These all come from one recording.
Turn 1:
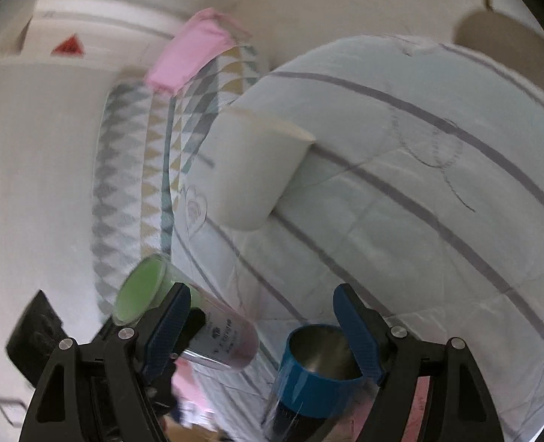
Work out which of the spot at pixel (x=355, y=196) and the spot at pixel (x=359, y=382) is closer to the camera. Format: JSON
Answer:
{"value": "spot at pixel (x=359, y=382)"}
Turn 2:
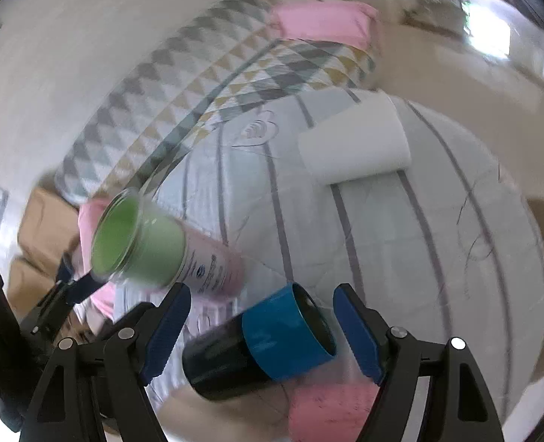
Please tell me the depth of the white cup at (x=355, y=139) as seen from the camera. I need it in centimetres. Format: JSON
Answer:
{"value_cm": 16.3}
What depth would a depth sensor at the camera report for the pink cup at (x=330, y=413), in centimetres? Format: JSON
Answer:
{"value_cm": 9.7}
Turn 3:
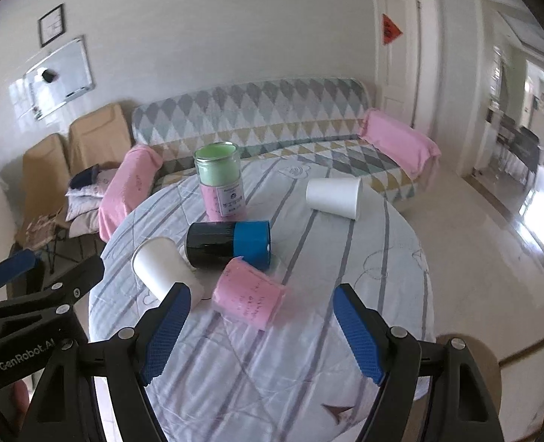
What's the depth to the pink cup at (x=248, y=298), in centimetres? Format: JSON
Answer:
{"value_cm": 22.0}
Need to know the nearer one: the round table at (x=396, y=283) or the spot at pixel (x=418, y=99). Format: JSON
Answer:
{"value": "round table at (x=396, y=283)"}
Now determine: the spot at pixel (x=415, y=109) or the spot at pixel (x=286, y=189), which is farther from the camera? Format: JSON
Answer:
{"value": "spot at pixel (x=415, y=109)"}
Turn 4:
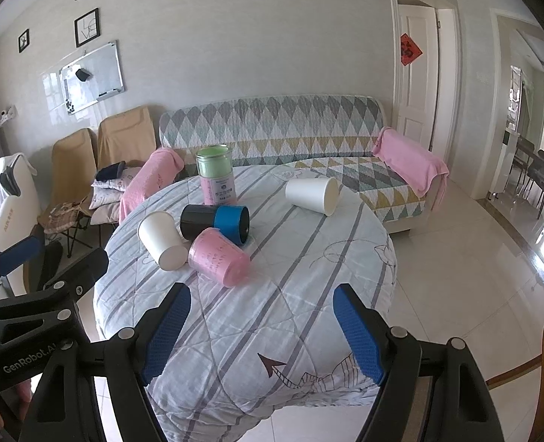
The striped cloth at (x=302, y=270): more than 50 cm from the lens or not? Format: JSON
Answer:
{"value": false}
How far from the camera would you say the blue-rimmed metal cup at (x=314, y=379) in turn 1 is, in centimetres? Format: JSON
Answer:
{"value_cm": 10.8}
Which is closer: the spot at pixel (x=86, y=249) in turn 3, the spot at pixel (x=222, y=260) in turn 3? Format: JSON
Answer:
{"value": "spot at pixel (x=222, y=260) in turn 3"}
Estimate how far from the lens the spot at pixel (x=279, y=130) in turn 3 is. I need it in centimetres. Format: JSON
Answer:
{"value_cm": 134.1}
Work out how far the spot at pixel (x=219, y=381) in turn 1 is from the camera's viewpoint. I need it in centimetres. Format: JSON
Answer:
{"value_cm": 26.9}
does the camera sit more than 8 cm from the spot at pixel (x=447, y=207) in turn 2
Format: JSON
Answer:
{"value": true}
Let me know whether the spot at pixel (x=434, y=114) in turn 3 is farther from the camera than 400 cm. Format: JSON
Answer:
{"value": false}
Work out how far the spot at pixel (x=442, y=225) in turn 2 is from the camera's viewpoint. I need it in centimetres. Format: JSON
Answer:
{"value_cm": 15.7}
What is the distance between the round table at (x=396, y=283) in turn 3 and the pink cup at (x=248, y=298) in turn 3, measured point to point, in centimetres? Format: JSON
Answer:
{"value_cm": 19.8}
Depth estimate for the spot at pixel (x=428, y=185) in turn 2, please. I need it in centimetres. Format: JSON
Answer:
{"value_cm": 17.3}
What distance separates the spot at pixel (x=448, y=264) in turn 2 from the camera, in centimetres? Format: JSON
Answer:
{"value_cm": 14.4}
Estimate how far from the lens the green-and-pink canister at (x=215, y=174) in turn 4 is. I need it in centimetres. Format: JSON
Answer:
{"value_cm": 40.4}
